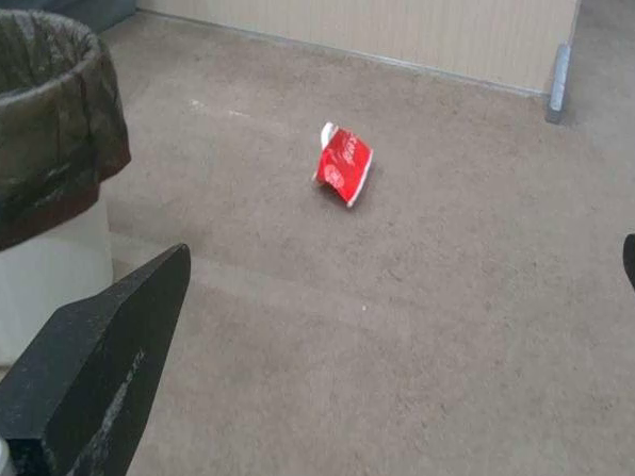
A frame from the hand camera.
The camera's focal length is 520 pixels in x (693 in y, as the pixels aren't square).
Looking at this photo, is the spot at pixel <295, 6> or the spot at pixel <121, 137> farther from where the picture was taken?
The spot at pixel <295, 6>.
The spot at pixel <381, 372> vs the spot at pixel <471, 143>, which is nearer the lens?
The spot at pixel <381, 372>.
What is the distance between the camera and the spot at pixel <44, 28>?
68.6 cm.
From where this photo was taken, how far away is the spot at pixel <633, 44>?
164.3 cm.
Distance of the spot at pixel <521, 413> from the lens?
59.1 cm.
